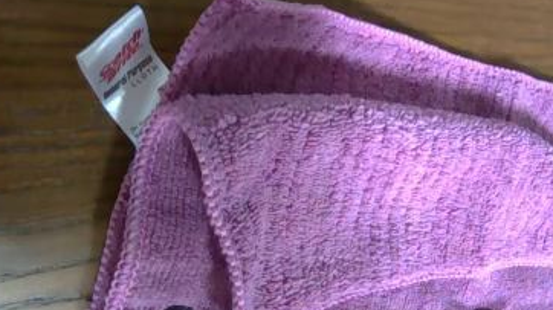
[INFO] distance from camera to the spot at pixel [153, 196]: 14 cm
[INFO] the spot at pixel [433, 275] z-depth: 19 cm
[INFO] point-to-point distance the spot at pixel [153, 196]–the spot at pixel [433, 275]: 11 cm
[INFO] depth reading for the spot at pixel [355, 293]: 18 cm
